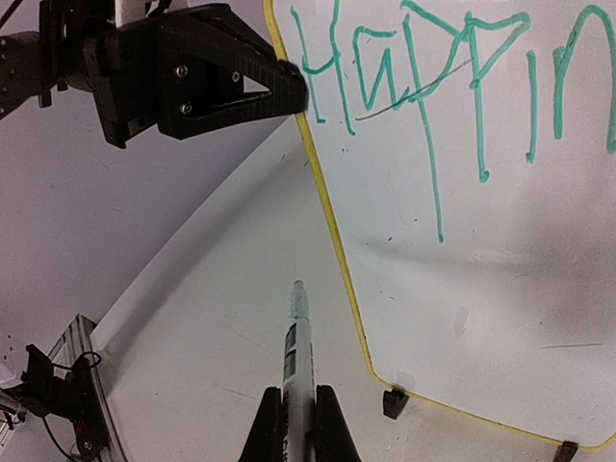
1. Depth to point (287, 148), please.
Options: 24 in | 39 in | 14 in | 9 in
24 in
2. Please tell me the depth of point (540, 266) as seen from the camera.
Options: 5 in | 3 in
5 in
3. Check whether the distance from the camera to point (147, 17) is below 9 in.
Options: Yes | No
Yes
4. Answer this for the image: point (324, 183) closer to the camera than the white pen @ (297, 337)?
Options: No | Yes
No
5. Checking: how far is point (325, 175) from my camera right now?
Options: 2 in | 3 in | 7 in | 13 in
7 in
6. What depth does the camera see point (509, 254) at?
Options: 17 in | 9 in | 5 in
5 in
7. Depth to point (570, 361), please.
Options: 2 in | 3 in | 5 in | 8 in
5 in
